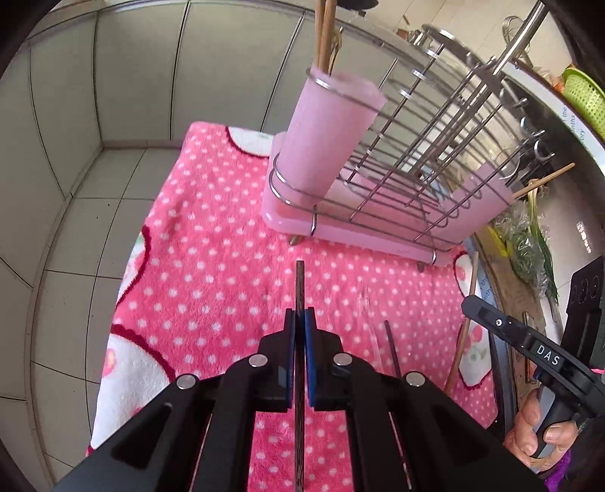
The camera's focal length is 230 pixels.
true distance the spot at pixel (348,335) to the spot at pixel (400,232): 14 cm
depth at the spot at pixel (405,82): 71 cm
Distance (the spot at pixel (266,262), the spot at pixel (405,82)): 100 cm
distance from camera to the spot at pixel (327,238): 23 cm
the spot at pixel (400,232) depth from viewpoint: 26 cm
